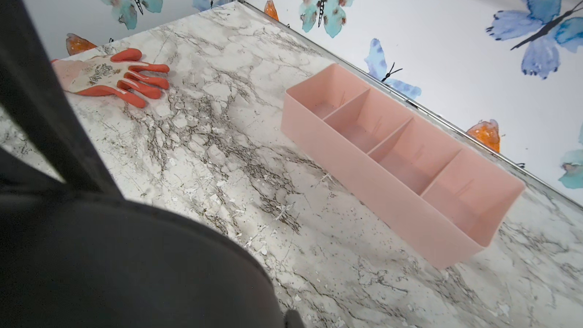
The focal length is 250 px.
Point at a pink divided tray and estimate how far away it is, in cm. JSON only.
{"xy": [435, 190], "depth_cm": 35.2}
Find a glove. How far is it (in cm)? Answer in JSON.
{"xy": [107, 74], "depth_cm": 43.4}
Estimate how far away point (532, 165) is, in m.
0.400
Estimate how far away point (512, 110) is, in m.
0.389
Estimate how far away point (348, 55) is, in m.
0.545
